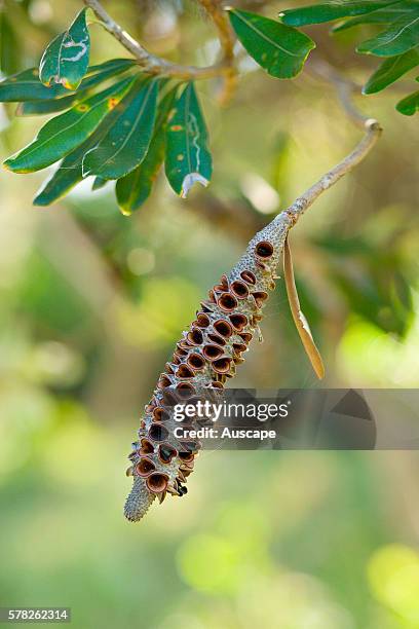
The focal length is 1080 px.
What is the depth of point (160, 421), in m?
0.402
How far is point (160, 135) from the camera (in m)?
0.509
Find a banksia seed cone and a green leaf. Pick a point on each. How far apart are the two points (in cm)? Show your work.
Banksia seed cone: at (201, 369), depth ≈ 40.2 cm
Green leaf: at (149, 165), depth ≈ 50.2 cm
Difference across the image ≈ 9.3 cm
Depth difference = 50.2 - 40.2 = 10.0 cm
Distance = √(difference across the image² + depth difference²) = √(9.3² + 10.0²) = 13.7 cm
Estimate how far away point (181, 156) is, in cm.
47.7
